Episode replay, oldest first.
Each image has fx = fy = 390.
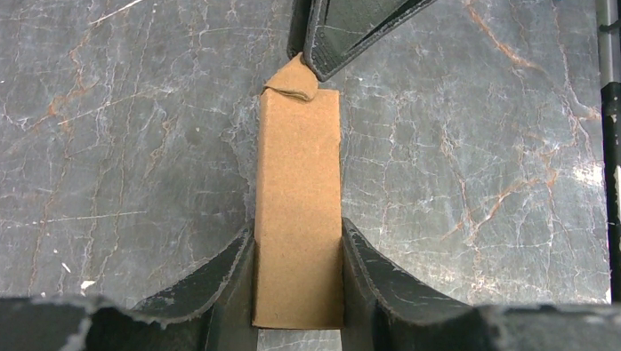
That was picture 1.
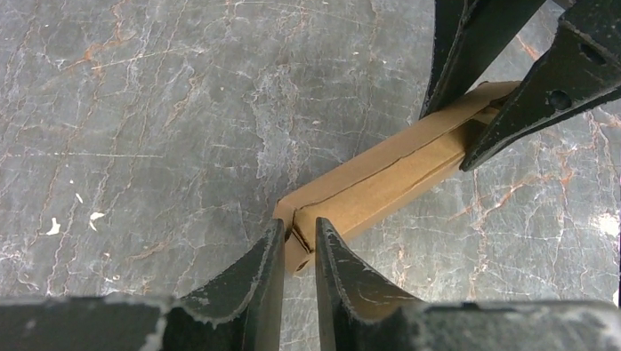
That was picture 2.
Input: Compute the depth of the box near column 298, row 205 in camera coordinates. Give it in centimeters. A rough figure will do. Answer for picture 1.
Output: Close to 12 centimeters.
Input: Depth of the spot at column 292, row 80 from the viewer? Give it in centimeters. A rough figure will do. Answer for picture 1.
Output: Roughly 14 centimeters from the viewpoint.
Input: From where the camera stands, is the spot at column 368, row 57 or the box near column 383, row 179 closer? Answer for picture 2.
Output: The box near column 383, row 179 is closest.
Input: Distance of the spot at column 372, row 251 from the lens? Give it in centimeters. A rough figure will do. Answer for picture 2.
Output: I'd estimate 24 centimeters.
